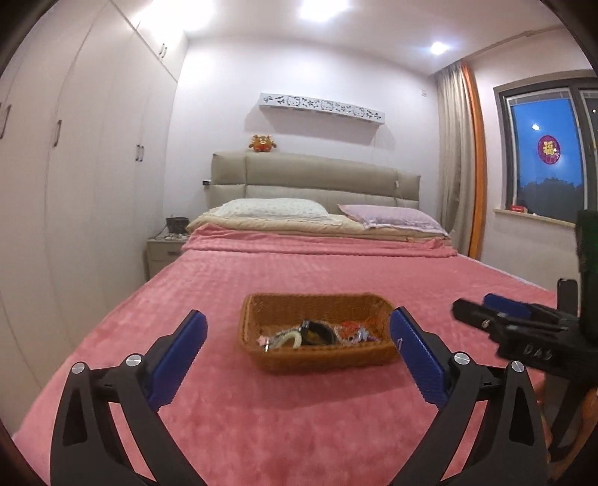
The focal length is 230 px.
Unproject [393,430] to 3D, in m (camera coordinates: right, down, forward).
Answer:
(0.116, 0.223, 0.197)

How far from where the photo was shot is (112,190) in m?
1.04

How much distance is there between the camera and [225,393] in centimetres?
25.3

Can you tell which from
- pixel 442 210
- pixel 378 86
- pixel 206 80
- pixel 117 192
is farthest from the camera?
pixel 442 210

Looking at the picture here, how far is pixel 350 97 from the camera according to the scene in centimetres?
187.5

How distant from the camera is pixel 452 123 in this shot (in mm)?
1799

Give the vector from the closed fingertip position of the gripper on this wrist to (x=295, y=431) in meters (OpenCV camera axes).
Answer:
(-0.003, 0.178, 0.073)

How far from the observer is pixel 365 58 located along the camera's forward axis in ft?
5.86

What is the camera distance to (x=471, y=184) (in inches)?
67.07

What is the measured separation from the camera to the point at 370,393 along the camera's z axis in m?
0.27

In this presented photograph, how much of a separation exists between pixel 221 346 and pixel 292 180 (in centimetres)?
159.9

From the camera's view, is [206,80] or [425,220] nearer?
[425,220]

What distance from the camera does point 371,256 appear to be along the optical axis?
1.10m

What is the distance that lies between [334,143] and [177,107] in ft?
5.08

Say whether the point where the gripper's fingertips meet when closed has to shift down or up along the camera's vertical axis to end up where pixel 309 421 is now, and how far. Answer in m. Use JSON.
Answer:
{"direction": "down", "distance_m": 0.176}

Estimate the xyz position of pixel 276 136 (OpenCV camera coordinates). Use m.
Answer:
(-0.195, -0.988, 1.873)

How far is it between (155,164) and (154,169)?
0.04 metres

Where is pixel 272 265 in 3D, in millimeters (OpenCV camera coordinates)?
(-98, 68, 849)

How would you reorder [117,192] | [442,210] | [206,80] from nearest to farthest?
[117,192]
[206,80]
[442,210]

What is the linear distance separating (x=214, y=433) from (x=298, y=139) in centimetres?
209.1

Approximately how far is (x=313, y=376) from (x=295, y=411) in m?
0.07

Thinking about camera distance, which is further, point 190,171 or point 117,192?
point 190,171

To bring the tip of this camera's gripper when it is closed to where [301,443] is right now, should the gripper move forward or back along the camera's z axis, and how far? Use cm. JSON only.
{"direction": "forward", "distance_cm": 5.6}

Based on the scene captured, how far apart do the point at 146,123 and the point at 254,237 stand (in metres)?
1.29

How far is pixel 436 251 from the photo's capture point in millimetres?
1276

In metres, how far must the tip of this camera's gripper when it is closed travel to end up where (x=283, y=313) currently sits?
0.33
